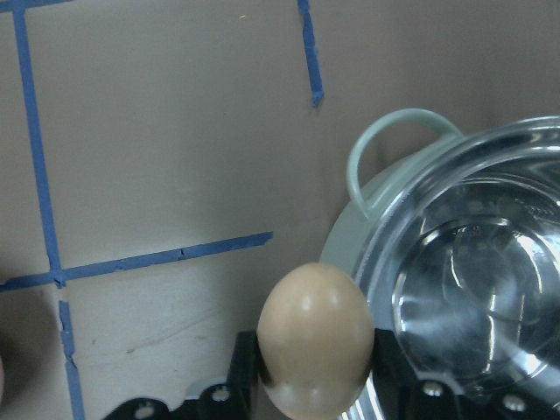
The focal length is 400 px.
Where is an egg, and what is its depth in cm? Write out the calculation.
Location: (316, 323)
Edges: (258, 341), (373, 341)
Span in pixels = 373 - 258 = 115 px
Real span ≈ 4.1 cm
Depth = focal length · real span / span in pixels = 400 · 4.1 / 115 = 14.3 cm
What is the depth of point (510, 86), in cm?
35.0
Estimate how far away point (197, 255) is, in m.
0.343
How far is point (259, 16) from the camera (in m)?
0.349
